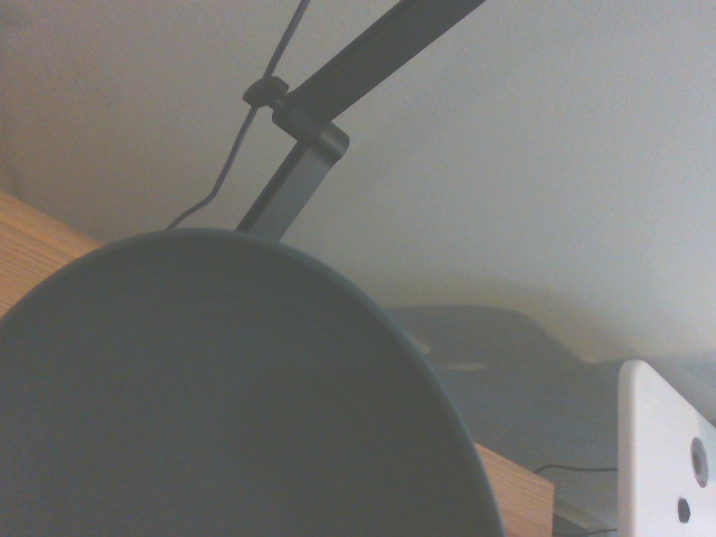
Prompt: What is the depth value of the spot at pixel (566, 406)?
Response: About 1.232 metres from the camera.

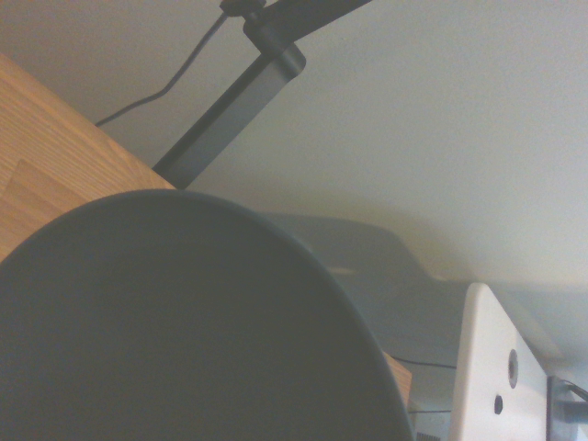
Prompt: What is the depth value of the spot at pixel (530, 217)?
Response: About 0.820 metres from the camera.

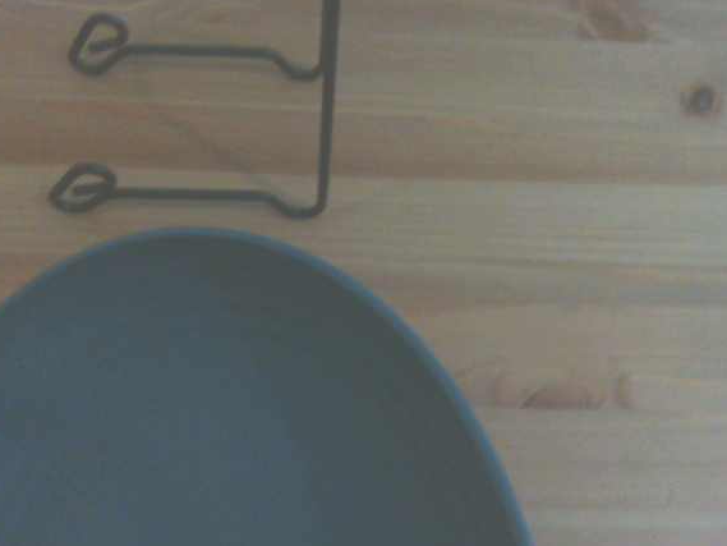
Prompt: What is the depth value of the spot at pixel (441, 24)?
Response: About 0.397 metres from the camera.

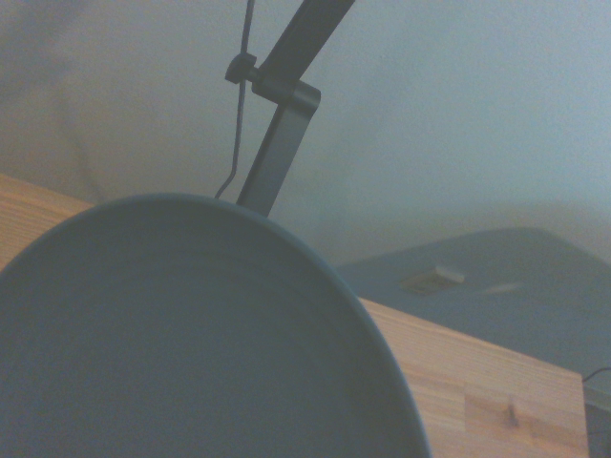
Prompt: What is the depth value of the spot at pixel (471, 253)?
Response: About 1.006 metres from the camera.

